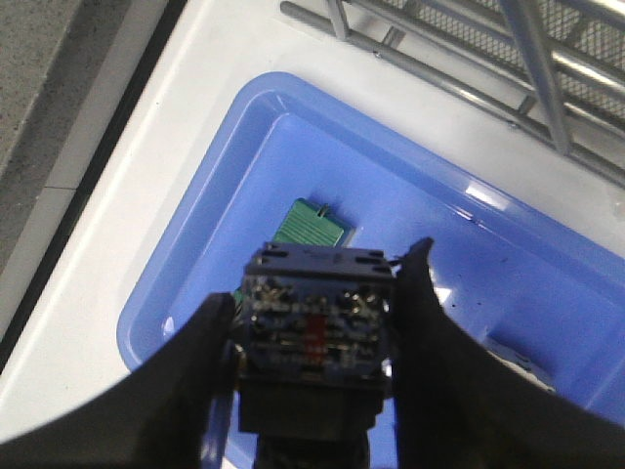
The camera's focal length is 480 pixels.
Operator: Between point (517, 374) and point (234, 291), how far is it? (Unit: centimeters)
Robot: 29.8 cm
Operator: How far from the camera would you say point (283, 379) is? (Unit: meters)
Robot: 0.107 m
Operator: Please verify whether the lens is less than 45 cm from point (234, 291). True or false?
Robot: true
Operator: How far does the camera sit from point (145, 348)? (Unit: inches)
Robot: 15.1 in
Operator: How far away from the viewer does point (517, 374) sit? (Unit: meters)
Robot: 0.079 m
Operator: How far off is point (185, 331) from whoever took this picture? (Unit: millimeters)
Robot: 98 mm
